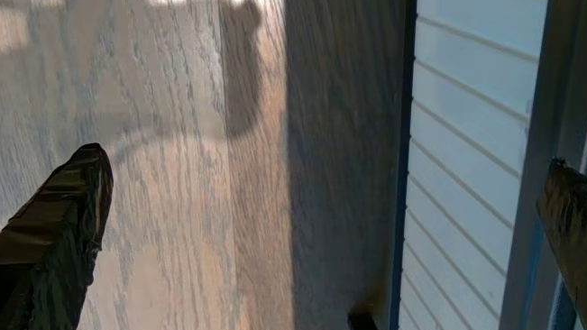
1. Estimate how far from the lens the spot at pixel 517,162 is. In metres, please. A rough figure will do. Answer in a sentence.
Seen from the camera, the spot at pixel 517,162 lies at a depth of 0.22 m.
2. Estimate how far from the lens the spot at pixel 344,202 is. In metres, please. A rough figure will do. Answer in a sentence.
Seen from the camera, the spot at pixel 344,202 lies at a depth of 0.47 m.
3. Estimate how far from the lens the handle at 583,80 is. In metres, please. A rough figure will do. Answer in a sentence.
Seen from the camera, the handle at 583,80 lies at a depth of 0.16 m.
4. Estimate how far from the lens the spot at pixel 329,188 is. In metres, please. A rough figure will do. Answer in a sentence.
Seen from the camera, the spot at pixel 329,188 lies at a depth of 0.46 m.
5. Estimate how far from the lens the spot at pixel 297,176 is. In metres, please. A rough figure will do. Answer in a sentence.
Seen from the camera, the spot at pixel 297,176 lies at a depth of 0.46 m.
6. Estimate how far from the lens the spot at pixel 310,252 is. In metres, please. A rough figure will do. Answer in a sentence.
Seen from the camera, the spot at pixel 310,252 lies at a depth of 0.48 m.
7. Estimate the distance between the camera and the spot at pixel 464,61. In metres, please. A rough figure will do. Answer in a sentence.
The distance between the lens and the spot at pixel 464,61 is 0.26 m.
8. Looking at this photo, what's the depth of the spot at pixel 368,222 in metres? A rough figure will do. Answer in a sentence.
From the viewpoint of this photo, the spot at pixel 368,222 is 0.48 m away.
